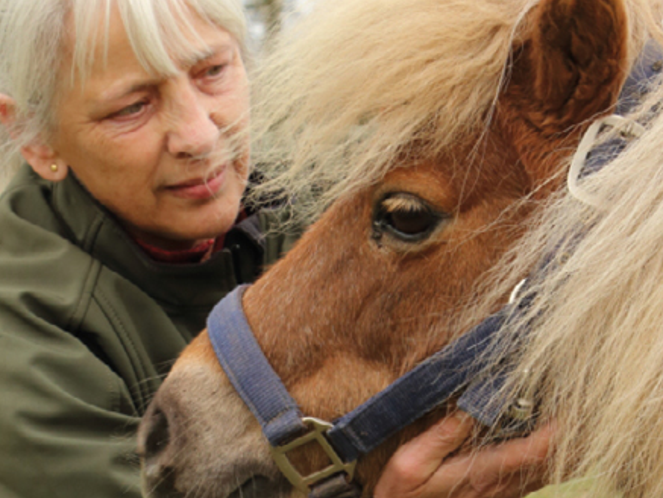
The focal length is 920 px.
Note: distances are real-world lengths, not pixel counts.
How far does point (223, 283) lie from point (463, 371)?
98 centimetres

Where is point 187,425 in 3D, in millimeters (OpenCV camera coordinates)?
(-269, 330, 1721)

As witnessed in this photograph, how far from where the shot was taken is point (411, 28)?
1.62 metres

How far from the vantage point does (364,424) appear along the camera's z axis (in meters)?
1.63

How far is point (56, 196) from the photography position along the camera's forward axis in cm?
235

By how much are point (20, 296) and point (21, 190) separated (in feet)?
1.38

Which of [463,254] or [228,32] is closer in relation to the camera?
[463,254]

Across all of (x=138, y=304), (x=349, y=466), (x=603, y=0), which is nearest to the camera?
(x=603, y=0)

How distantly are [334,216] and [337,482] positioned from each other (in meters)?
0.49

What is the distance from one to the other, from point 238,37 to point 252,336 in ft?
3.56

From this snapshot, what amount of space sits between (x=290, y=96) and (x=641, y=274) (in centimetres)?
78

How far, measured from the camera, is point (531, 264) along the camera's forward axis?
1518 millimetres

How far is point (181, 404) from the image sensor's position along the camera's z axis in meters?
1.73

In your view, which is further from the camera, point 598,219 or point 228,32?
point 228,32

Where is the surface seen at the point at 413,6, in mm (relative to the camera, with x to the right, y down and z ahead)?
(145, -426, 1647)

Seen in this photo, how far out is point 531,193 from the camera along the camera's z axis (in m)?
1.56

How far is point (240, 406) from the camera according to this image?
1703 mm

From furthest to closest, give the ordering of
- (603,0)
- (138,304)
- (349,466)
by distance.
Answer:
(138,304) → (349,466) → (603,0)

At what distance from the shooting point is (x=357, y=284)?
1645 millimetres

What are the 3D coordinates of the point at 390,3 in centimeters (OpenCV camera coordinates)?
(11, -44, 167)

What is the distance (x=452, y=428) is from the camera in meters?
1.60

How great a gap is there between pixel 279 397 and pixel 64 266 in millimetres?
724

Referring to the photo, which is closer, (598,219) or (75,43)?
(598,219)
